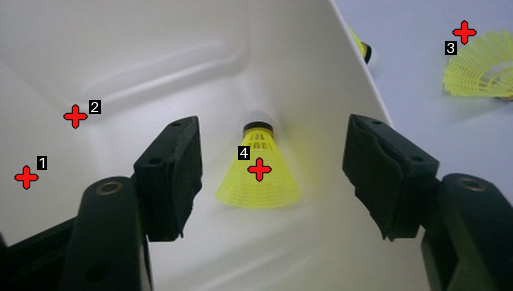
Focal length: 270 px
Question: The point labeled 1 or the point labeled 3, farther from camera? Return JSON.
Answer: {"estimate": "point labeled 3"}

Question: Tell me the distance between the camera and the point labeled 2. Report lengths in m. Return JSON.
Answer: {"estimate_m": 0.236}

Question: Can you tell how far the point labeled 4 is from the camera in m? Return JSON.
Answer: {"estimate_m": 0.231}

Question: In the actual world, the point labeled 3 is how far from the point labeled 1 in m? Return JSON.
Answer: {"estimate_m": 0.461}

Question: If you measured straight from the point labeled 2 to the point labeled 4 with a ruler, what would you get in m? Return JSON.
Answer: {"estimate_m": 0.171}

